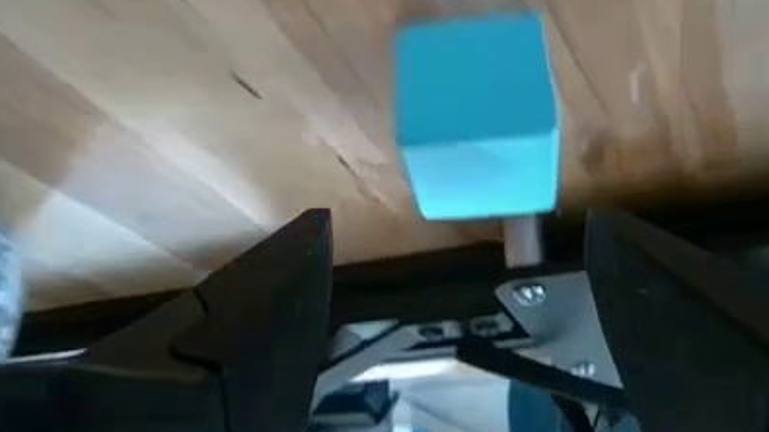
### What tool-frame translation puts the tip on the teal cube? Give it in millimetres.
1 mm to the right, then 18 mm up, then 9 mm forward

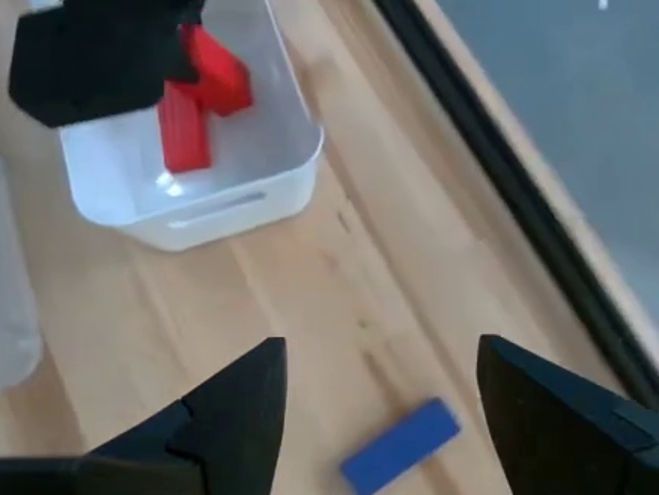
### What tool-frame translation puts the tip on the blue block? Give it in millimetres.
24 mm to the right, then 148 mm down, then 143 mm forward

